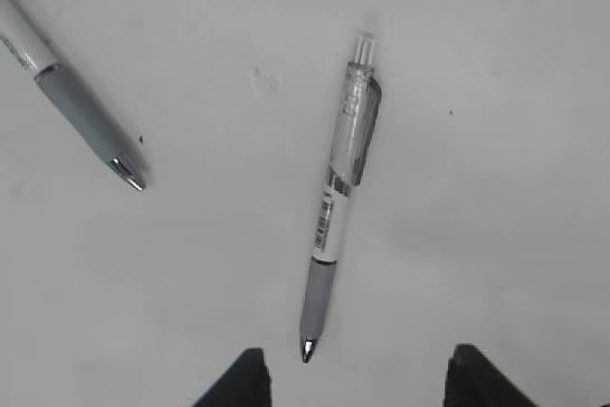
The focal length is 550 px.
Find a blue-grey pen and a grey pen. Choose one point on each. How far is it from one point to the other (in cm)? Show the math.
Blue-grey pen: pixel (56, 78), depth ≈ 21.2 cm
Grey pen: pixel (361, 90), depth ≈ 21.4 cm
Gap in the image plane ≈ 11.7 cm
Depth gap = 21.4 - 21.2 = 0.2 cm
Total distance = √(gap in the image plane² + depth gap²) = √(11.7² + 0.2²) = 11.7 cm
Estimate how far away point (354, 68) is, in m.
0.213
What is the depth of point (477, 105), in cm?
22.5
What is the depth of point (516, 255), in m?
0.250
